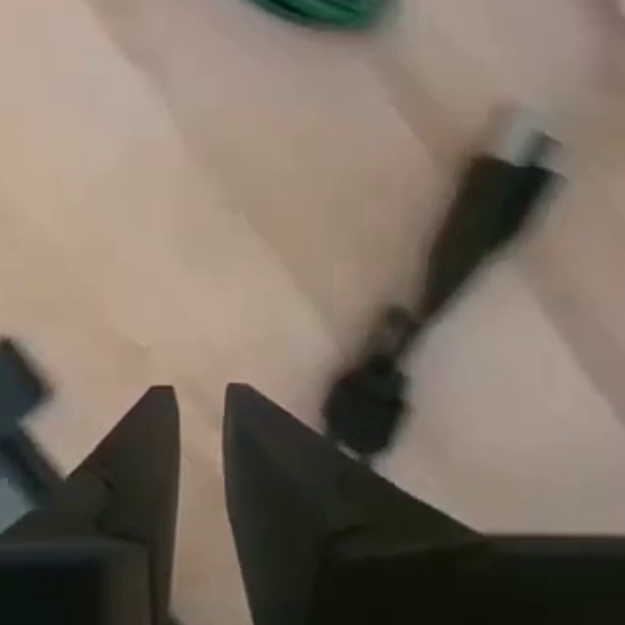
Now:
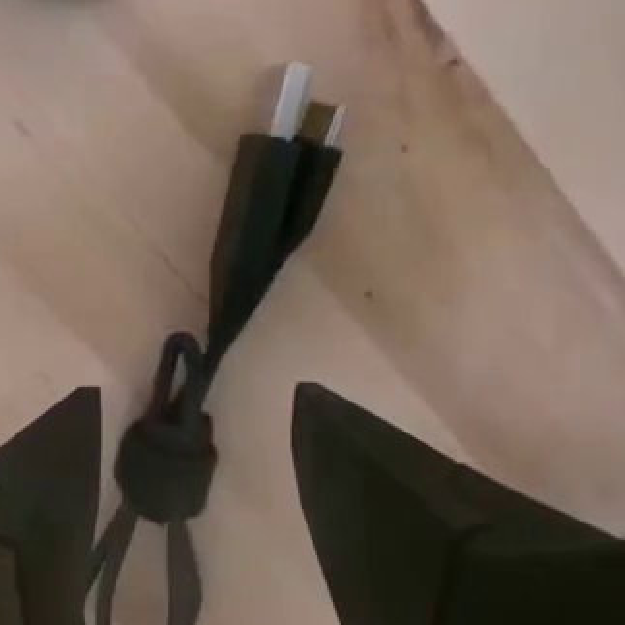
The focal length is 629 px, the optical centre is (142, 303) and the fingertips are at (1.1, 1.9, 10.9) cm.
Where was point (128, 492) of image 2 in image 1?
[331, 426]
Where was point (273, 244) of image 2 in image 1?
[485, 246]
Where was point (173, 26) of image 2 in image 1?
[428, 67]
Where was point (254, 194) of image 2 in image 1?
[477, 204]
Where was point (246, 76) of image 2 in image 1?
[483, 108]
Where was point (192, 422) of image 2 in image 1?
[394, 379]
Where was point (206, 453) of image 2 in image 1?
[394, 405]
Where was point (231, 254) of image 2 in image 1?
[446, 250]
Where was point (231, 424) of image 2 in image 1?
[422, 386]
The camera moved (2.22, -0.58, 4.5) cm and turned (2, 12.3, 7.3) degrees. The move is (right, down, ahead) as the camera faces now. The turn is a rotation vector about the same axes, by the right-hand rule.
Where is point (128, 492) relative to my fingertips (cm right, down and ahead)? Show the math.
Same point in image 1: (331, 426)
Lens distortion: small
With the camera's turn undone = (331, 426) rotated by (-2, -12.3, -7.3) degrees = (207, 428)
Disparity in x = 207 - 128 = 79 px
Pixels from centre = 207 - 142 = 65 px
Depth = (focal length * move right - pixels from centre * move ahead) / disparity = (629 * 2.22 - 65 * 4.5) / 79 = (1396.38 - 292.5) / 79 = 1103.88 / 79 = 14.0 cm
Right of the camera = (x - centre x) * depth / focal length = (128 - 142) * 14.0 / 629 = -0.3 cm
Down from the camera = (y - centre y) * depth / focal length = (492 - 303) * 14.0 / 629 = 4.2 cm
Offset = (right, down, depth) - fingertips = (-0.3, 4.2, 14.0) - (1.1, 1.9, 10.9) = (-1.4, 2.3, 3.1) cm
Would the fingertips close on that exact spot? no
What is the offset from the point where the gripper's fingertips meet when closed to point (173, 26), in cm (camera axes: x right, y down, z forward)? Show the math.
Same point in image 1: (428, 67)
Lens distortion: small
With the camera's turn undone = (428, 67) rotated by (-2, -12.3, -7.3) degrees = (248, 82)
Disparity in x = 248 - 173 = 75 px
Pixels from centre = 248 - 142 = 106 px
Depth = (focal length * move right - pixels from centre * move ahead) / disparity = (629 * 2.22 - 106 * 4.5) / 75 = (1396.38 - 477) / 75 = 919.38 / 75 = 12.3 cm
Right of the camera = (x - centre x) * depth / focal length = (173 - 142) * 12.3 / 629 = 0.6 cm
Down from the camera = (y - centre y) * depth / focal length = (26 - 303) * 12.3 / 629 = -5.4 cm
Offset = (right, down, depth) - fingertips = (0.6, -5.4, 12.3) - (1.1, 1.9, 10.9) = (-0.5, -7.3, 1.4) cm
Would the fingertips close on that exact spot? no
